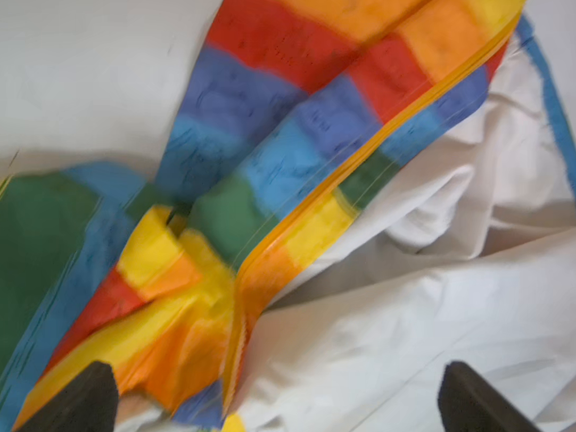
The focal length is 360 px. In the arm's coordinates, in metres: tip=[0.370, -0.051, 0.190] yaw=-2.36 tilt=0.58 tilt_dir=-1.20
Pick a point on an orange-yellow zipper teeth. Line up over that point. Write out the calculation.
Orange-yellow zipper teeth: pixel (350, 165)
Where the gripper would land: (227, 292)
Gap right in the image ≈ 0.095 m
Gap up in the image ≈ 0.072 m
Image right, in the arm's axes = (cos(yaw), sin(yaw)) = (cos(-2.36), sin(-2.36)) = (-0.710, -0.704)
Image up, in the arm's axes = (-sin(yaw), cos(yaw)) = (0.704, -0.710)
Move = gap right × image right + gap up × image up = 0.095 × (-0.710, -0.704) + 0.072 × (0.704, -0.710) = (-0.017, -0.118) m
New position = tip + move = (0.370, -0.051) + (-0.017, -0.118) = (0.353, -0.169) m
Distance to move = √((-0.017)² + (-0.118)²) = 0.119 m
Lined up to begin with (within 0.02 m)? 0.119 ≥ 0.02, so no
